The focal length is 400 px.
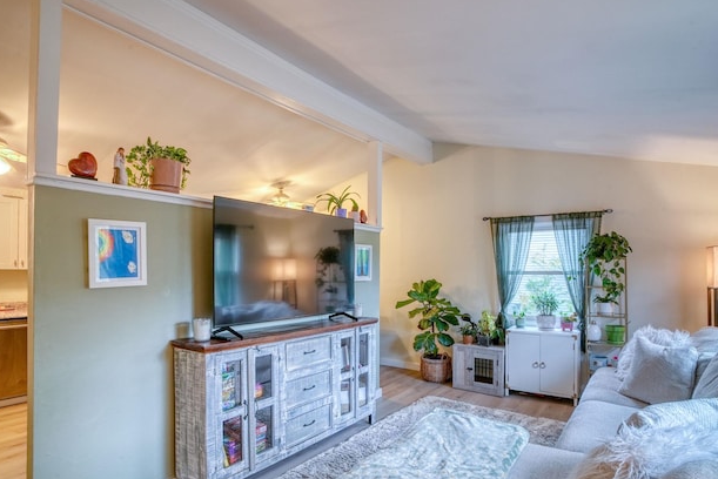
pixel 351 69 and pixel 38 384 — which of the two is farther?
pixel 351 69

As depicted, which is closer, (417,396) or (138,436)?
(138,436)

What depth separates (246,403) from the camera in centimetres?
247

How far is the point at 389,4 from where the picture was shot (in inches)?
80.0

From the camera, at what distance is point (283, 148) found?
176 inches

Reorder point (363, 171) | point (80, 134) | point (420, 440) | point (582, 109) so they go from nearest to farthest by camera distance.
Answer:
point (420, 440) < point (582, 109) < point (80, 134) < point (363, 171)

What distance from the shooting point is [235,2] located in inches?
90.8

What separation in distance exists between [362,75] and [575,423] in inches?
108

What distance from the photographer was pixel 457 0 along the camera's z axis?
1.88 metres

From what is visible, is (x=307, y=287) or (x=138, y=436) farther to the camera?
(x=307, y=287)

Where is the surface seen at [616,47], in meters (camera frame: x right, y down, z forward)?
(1.22, -0.91, 1.92)

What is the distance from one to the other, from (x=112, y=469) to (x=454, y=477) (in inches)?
72.7

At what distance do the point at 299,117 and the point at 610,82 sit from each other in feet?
8.44

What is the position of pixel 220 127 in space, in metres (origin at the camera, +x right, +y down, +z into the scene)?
(-1.27, -1.03, 3.72)

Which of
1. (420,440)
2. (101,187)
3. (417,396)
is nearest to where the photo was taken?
(420,440)

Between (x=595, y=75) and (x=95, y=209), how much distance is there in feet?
9.25

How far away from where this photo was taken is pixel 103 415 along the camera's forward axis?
2.13 m

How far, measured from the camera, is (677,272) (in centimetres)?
386

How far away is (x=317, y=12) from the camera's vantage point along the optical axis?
88.4 inches

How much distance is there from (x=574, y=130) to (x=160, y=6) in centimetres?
318

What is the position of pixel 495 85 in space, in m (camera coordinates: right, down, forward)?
(0.93, -1.06, 2.77)

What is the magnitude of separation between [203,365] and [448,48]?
7.56 ft

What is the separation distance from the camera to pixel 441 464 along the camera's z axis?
1578 mm
